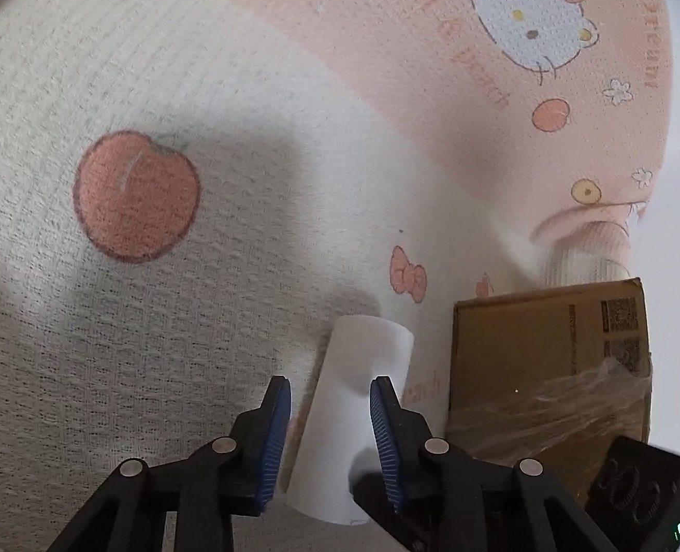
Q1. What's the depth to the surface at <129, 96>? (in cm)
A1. 10.2

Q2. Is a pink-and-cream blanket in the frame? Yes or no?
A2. Yes.

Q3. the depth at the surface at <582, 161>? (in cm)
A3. 40.2

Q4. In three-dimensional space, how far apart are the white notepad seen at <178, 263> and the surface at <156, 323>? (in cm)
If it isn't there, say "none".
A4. none

